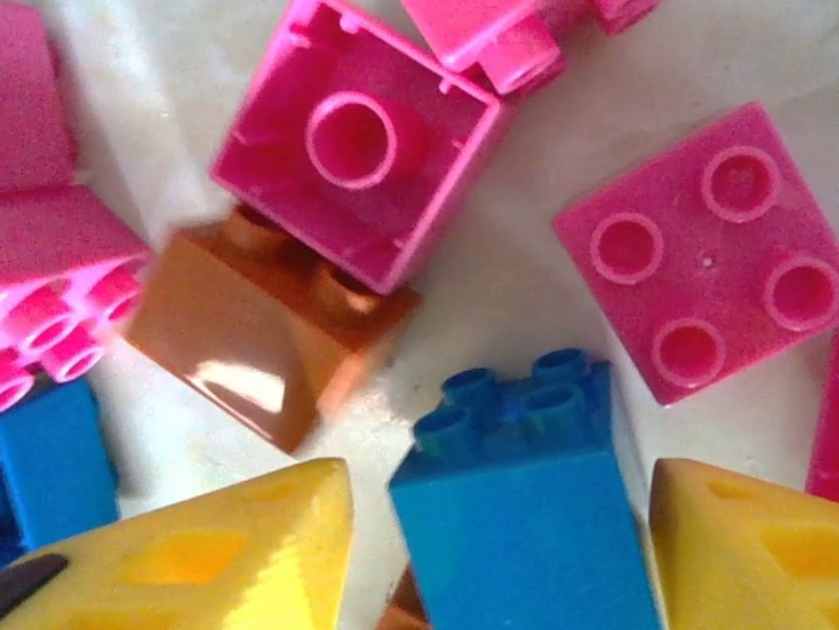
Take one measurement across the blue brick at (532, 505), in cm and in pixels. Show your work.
Real size: about 3.1 cm
Opposite edges: (404, 531), (624, 487)
Size in pixels = sqrt((624 - 404)^2 + (531 - 487)^2) = 224 px
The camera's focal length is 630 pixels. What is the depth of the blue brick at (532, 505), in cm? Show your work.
Depth = focal length * real size / size in pixels = 630 * 3.1 / 224 = 8.7 cm
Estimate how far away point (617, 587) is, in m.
0.082
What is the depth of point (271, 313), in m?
0.084
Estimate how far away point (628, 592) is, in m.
0.082
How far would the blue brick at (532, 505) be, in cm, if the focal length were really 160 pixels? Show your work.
Depth = focal length * real size / size in pixels = 160 * 3.1 / 224 = 2.2 cm
